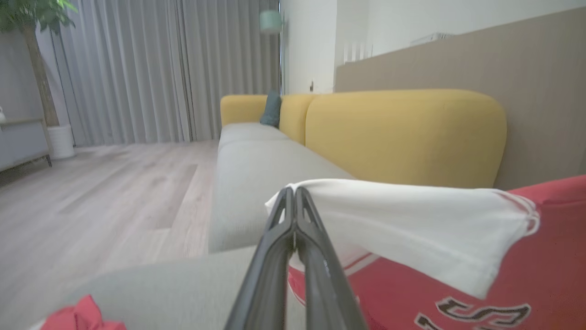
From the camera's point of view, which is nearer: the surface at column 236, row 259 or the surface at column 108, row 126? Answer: The surface at column 236, row 259.
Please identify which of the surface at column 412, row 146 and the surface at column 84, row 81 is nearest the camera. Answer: The surface at column 412, row 146.
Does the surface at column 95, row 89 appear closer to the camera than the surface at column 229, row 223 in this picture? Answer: No.
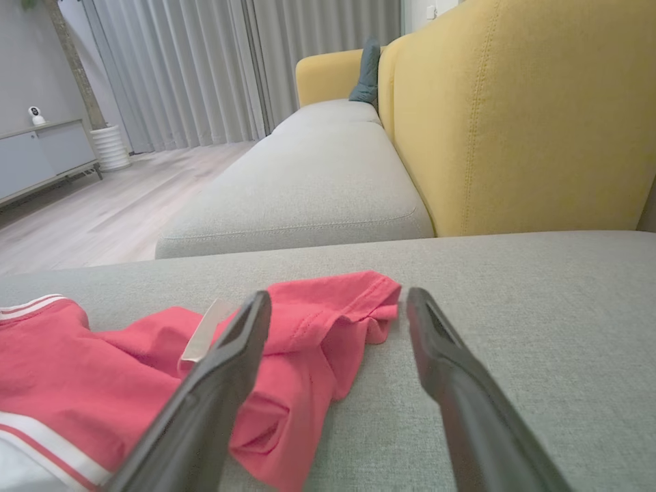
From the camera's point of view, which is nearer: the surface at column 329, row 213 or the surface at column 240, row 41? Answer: The surface at column 329, row 213.
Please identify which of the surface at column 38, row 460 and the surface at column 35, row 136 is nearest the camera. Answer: The surface at column 38, row 460.
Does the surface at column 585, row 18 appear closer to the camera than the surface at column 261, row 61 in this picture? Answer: Yes.
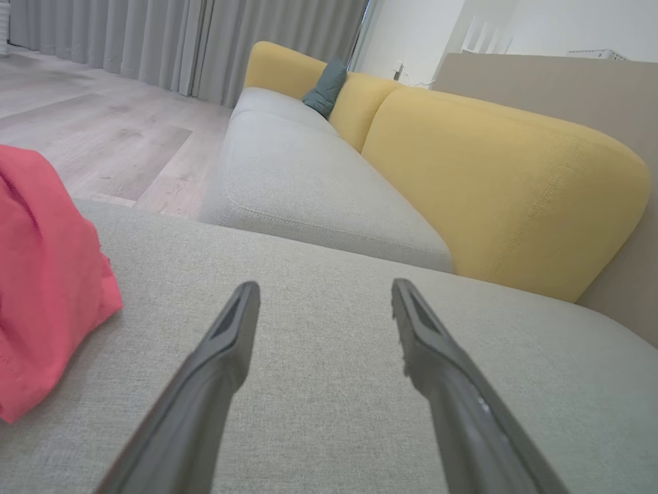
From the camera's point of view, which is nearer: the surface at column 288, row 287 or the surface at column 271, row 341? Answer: The surface at column 271, row 341.
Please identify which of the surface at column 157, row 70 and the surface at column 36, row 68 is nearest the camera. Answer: The surface at column 36, row 68.
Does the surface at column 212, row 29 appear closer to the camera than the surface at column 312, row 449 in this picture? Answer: No.
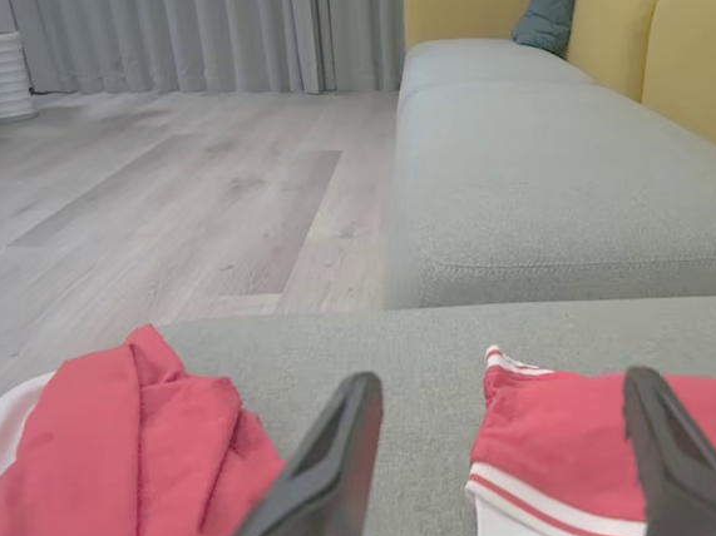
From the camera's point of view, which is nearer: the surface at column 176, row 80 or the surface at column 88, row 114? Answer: The surface at column 88, row 114.
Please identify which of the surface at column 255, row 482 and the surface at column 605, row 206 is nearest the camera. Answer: The surface at column 255, row 482.
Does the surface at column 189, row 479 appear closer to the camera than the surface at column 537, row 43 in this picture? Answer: Yes.
